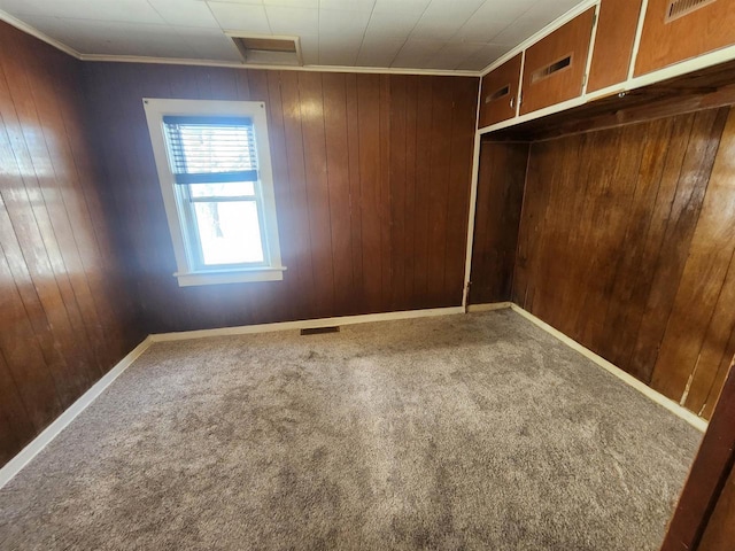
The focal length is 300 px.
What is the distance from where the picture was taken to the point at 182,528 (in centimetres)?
125

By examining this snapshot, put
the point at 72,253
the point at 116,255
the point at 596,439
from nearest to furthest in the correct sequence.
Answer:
the point at 596,439 → the point at 72,253 → the point at 116,255

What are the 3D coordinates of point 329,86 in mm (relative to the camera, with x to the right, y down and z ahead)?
(-320, -1569, 2492)

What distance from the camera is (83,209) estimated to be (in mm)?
2094

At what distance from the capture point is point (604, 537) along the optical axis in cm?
119

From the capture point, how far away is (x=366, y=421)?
1.80 meters

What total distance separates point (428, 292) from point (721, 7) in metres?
2.45

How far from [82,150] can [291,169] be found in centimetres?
144

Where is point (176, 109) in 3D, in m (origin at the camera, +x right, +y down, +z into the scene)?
(-1.49, -1.29, 2.33)

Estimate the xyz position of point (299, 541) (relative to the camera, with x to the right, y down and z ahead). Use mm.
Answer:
(-272, 1060, 1196)

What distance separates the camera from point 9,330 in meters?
1.56

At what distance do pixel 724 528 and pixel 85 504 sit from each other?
216 centimetres

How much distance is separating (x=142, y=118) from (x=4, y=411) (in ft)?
6.77

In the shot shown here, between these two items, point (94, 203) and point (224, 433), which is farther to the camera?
point (94, 203)

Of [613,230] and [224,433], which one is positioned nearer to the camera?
[224,433]

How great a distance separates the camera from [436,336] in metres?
2.77

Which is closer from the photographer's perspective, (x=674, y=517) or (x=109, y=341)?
(x=674, y=517)

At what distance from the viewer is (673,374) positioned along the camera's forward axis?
1.83 metres

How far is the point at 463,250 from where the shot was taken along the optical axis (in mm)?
3105

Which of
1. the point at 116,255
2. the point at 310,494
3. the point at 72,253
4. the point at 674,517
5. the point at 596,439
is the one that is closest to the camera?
the point at 674,517

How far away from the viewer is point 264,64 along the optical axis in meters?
2.36

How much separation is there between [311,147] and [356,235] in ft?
2.83

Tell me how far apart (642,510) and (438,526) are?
34.7 inches
